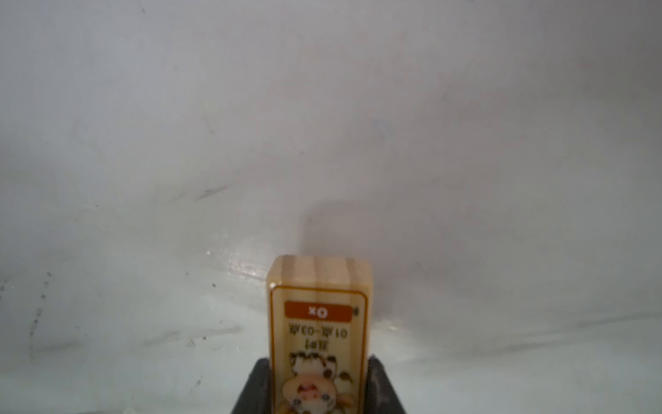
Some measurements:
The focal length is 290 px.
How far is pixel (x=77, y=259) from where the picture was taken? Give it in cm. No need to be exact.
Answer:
11 cm
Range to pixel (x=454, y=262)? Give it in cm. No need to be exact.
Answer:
10 cm
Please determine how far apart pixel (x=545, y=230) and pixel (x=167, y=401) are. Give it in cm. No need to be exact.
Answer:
16 cm
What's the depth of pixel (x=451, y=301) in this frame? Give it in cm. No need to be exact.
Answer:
11 cm
